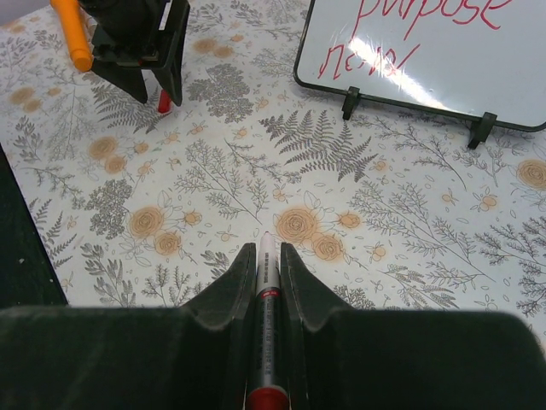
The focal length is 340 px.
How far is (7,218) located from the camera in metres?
0.41

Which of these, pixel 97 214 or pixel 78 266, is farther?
pixel 97 214

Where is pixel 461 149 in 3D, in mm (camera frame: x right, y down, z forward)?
(217, -69, 385)

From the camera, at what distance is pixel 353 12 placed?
0.41m

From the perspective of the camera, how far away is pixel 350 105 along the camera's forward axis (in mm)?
411

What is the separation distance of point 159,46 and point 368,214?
0.975 ft

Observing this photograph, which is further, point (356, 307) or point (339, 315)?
point (356, 307)

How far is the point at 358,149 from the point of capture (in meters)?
0.40

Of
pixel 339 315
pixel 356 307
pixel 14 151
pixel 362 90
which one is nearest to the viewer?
pixel 339 315

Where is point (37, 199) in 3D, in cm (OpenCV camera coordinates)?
(-29.8, -1.2, 41.8)

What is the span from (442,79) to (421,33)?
5.9 centimetres

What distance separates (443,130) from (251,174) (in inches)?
9.36

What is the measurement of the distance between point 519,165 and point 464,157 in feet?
0.18

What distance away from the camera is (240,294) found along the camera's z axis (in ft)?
0.30

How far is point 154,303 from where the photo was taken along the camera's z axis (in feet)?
1.09

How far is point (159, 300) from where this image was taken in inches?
13.12

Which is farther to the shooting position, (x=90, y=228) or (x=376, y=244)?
(x=90, y=228)

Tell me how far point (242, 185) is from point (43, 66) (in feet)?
1.50

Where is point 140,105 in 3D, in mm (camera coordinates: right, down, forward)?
(-194, -151, 487)

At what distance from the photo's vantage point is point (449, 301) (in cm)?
30.1

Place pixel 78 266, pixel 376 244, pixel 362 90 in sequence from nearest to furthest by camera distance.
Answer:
pixel 376 244
pixel 78 266
pixel 362 90

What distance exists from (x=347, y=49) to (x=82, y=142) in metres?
0.38

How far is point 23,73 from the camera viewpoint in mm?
567
